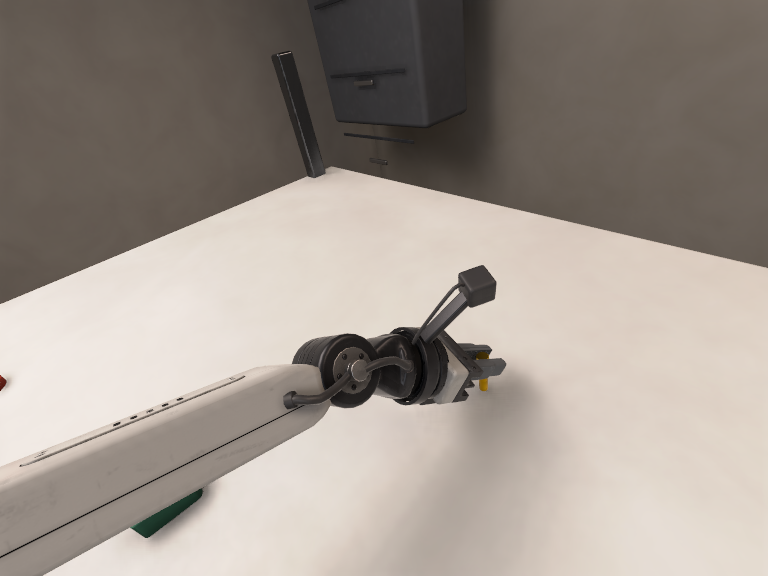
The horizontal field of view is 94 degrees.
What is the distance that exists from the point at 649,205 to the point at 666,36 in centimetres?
73.7

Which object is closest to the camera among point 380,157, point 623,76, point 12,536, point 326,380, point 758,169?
point 12,536

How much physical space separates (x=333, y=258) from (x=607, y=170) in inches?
72.07

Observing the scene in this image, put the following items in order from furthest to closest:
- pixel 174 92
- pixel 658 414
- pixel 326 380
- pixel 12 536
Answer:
1. pixel 174 92
2. pixel 658 414
3. pixel 326 380
4. pixel 12 536

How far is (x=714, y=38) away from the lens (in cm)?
137.3

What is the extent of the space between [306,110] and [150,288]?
26.92 inches

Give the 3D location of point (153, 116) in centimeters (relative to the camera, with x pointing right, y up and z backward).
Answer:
(-141.4, 105.2, -218.2)

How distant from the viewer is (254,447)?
0.686ft

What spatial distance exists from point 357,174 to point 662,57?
4.787 feet

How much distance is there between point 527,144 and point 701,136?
828 mm

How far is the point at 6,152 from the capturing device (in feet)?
6.079

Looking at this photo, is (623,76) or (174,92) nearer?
(623,76)

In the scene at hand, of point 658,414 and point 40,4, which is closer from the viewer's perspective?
point 658,414

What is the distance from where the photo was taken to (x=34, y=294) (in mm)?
850

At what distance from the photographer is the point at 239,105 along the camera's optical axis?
245.8 centimetres

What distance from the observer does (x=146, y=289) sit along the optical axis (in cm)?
76.8

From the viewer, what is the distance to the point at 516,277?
22.53 inches

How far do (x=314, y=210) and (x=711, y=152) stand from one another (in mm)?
1752

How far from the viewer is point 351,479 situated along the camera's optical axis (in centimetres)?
36.0

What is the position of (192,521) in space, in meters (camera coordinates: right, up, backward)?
(-0.191, -0.233, -0.355)

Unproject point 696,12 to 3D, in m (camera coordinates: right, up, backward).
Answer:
(1.208, 1.065, -1.375)

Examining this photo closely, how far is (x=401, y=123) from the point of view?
6.584 ft

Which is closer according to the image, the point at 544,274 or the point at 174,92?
the point at 544,274
